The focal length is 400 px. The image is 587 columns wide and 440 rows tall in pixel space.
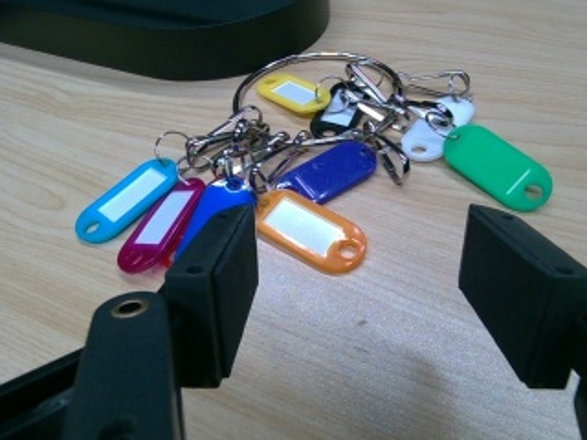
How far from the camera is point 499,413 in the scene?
0.108 metres

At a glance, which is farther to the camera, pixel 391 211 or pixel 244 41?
pixel 244 41

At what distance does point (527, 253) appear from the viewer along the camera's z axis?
0.238ft

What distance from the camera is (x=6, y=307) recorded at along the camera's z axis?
14.7 cm

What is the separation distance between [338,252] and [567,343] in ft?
0.273

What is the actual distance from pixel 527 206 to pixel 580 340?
0.098 m

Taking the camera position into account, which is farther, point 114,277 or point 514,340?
point 114,277

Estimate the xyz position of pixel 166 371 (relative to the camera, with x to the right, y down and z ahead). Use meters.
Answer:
(-0.017, 0.020, 0.055)

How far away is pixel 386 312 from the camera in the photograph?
13.1cm

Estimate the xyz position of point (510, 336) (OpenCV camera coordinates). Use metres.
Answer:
(0.044, 0.023, 0.076)

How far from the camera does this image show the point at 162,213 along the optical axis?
0.523ft

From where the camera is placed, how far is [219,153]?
0.595ft

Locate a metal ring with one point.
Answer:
[305, 57]

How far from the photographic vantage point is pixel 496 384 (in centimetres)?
11.3

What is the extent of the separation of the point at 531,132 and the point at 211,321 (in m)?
0.176

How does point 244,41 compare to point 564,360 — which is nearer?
point 564,360

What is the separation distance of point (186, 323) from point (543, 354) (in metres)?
0.065

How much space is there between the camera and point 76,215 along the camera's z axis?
0.172m
